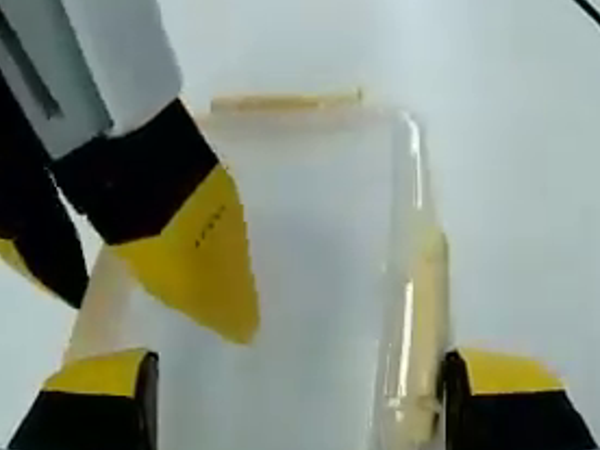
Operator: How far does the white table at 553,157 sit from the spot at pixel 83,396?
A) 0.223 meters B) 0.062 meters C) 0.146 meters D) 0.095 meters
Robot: A
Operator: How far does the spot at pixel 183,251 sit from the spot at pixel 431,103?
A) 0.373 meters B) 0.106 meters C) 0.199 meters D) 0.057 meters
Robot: C
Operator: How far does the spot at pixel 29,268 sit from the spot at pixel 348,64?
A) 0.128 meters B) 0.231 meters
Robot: B
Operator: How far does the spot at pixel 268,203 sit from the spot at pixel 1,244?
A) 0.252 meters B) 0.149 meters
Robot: B
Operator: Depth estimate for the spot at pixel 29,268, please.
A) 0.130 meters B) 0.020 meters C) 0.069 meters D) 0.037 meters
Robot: A
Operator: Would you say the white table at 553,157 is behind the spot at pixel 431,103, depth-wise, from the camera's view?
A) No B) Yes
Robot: A
